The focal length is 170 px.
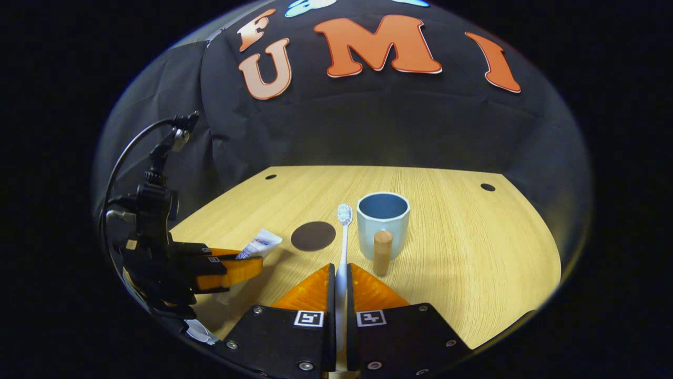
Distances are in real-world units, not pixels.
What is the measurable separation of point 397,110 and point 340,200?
36.6cm

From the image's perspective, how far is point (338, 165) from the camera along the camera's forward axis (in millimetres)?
689

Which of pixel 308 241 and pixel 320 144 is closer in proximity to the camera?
pixel 308 241

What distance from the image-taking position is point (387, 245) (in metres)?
0.170

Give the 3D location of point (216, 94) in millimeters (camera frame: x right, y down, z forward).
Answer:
(-624, -585, 528)

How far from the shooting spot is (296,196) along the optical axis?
0.494m

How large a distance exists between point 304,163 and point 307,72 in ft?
1.486

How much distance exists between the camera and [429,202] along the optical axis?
1.186 ft

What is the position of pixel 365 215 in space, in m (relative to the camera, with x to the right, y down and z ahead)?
(0.035, 0.030, 0.211)

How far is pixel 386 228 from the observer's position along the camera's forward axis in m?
0.201

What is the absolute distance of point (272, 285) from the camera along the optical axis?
0.716 ft

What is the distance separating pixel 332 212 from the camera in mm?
388

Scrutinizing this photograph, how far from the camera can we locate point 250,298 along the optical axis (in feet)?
0.632

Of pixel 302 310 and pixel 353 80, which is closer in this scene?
pixel 302 310

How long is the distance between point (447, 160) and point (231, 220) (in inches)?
28.86

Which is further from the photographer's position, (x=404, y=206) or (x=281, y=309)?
(x=404, y=206)

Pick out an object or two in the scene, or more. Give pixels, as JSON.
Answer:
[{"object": "toothbrush", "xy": [344, 236]}]

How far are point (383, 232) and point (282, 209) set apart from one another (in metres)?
0.322
